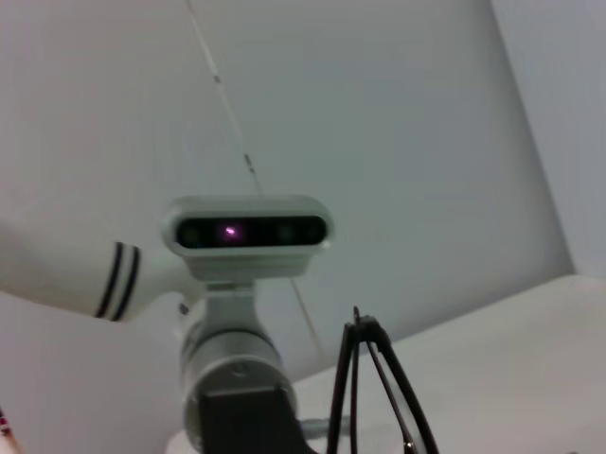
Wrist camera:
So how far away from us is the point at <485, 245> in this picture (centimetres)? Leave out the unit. 81.4
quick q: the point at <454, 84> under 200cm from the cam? Yes
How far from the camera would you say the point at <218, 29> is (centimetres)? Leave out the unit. 68.6
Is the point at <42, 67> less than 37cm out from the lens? No
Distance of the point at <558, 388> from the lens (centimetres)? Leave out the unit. 55.9
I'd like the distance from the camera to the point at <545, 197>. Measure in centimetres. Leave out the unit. 82.6
